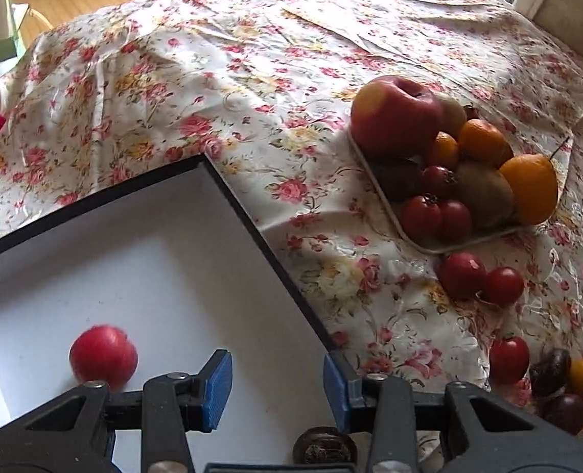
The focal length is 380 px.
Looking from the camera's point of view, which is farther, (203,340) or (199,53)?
(199,53)

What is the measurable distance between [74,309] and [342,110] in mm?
280

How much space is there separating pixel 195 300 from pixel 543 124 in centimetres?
52.5

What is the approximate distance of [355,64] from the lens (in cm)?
42.7

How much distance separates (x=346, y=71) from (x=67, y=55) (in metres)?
0.374

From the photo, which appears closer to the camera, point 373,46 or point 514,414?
point 514,414

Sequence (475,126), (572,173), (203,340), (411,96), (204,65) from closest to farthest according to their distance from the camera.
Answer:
(203,340)
(411,96)
(475,126)
(204,65)
(572,173)

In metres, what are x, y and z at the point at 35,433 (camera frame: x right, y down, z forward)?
(-0.053, 0.040, 0.058)

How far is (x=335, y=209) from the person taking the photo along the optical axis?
27.4cm

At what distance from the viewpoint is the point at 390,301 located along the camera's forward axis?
0.255 meters

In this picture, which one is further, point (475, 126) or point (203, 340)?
point (475, 126)

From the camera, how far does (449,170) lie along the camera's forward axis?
31.0 cm

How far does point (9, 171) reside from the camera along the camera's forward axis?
1.174 feet

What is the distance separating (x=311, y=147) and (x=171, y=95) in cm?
14.6

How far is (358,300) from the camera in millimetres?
247

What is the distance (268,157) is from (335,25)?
1.017 feet

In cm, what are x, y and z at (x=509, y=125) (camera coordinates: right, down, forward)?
(27.3, -14.5, 41.1)

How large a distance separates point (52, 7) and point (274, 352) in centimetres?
186.3

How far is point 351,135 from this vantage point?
1.059 feet

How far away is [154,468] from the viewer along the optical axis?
2.23 inches

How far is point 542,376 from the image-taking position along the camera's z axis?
0.229m

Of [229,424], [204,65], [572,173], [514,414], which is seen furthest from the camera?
[572,173]

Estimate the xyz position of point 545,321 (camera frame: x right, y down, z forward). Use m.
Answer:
(0.220, 0.068, 0.271)
